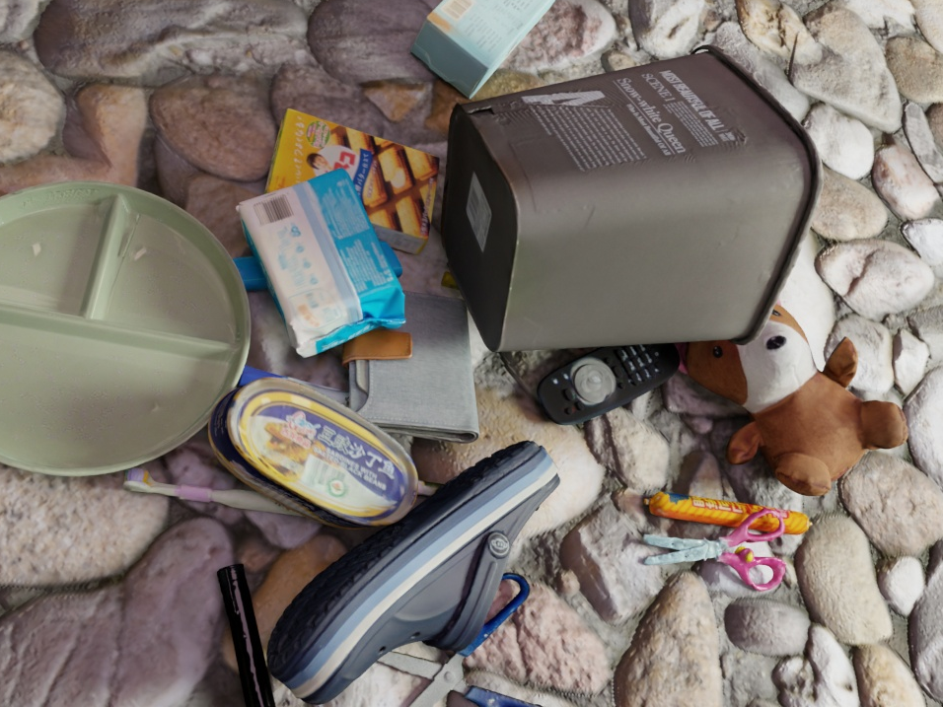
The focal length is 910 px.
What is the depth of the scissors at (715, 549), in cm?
74.7
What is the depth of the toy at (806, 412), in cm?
77.9
